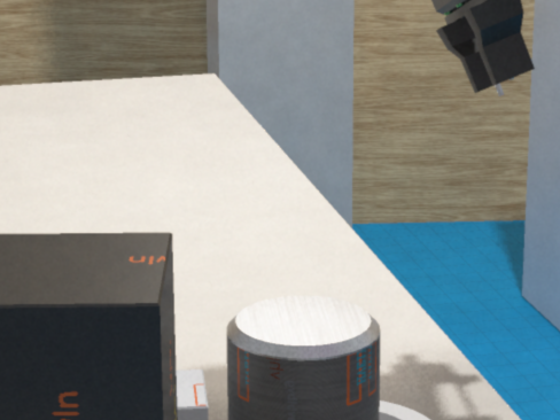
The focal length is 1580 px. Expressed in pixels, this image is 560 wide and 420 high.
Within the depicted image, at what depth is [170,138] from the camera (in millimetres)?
1435

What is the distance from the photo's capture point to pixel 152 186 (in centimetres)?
129.0

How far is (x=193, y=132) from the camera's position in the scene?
145.4cm

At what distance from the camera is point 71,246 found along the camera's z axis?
1.714 feet

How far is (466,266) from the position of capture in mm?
2903

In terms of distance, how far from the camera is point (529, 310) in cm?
269.2

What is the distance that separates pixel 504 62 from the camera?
87.8 cm

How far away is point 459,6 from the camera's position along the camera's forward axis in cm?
88.7

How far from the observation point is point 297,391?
2.137 ft
